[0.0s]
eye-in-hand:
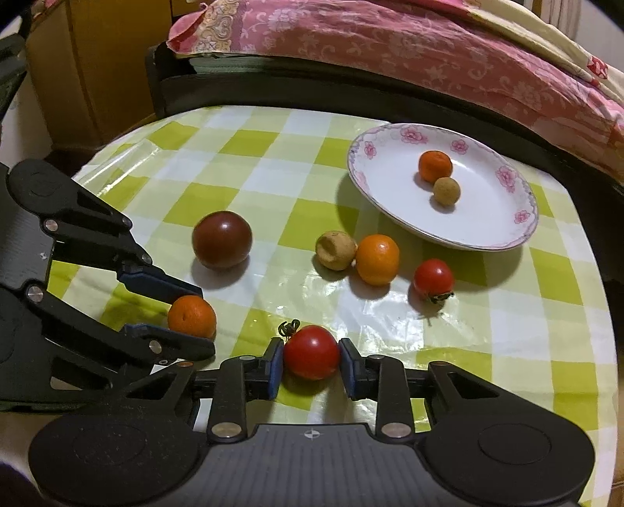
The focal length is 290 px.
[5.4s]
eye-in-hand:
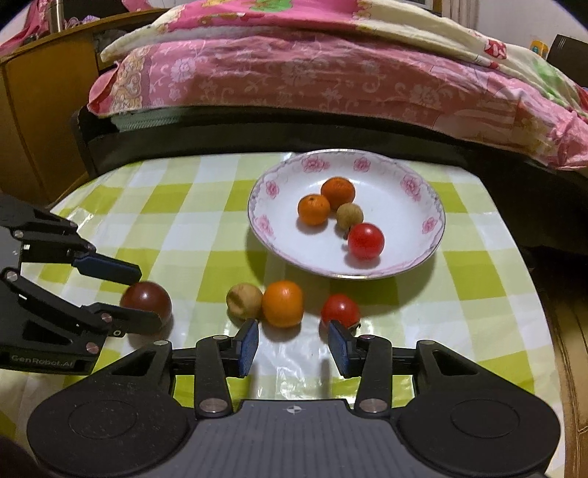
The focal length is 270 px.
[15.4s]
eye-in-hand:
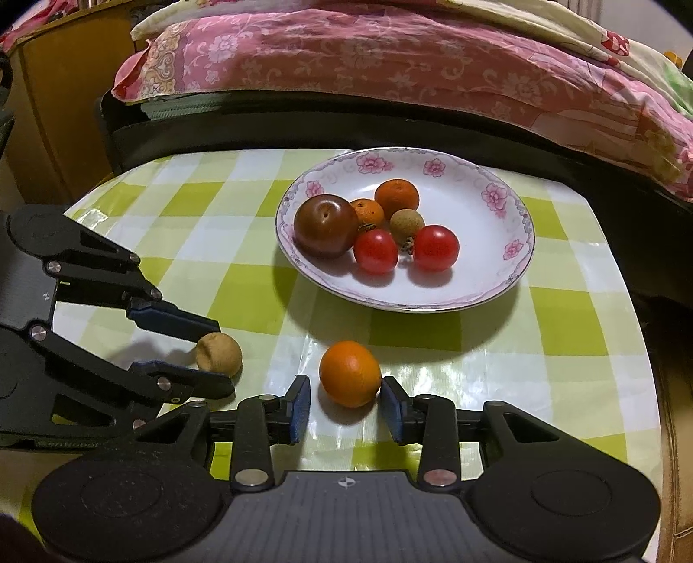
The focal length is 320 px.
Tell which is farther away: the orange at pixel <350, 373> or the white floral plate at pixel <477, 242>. The white floral plate sits farther back.
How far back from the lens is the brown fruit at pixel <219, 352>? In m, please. Roughly 0.163 metres.
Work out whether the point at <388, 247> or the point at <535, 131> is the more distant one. Farther: the point at <535, 131>
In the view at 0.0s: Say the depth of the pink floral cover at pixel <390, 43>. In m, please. Roughly 0.253 metres.
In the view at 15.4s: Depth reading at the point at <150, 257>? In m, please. 0.240 metres or so.
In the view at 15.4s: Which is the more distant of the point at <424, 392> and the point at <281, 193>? the point at <281, 193>
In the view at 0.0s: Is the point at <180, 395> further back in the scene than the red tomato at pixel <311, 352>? No
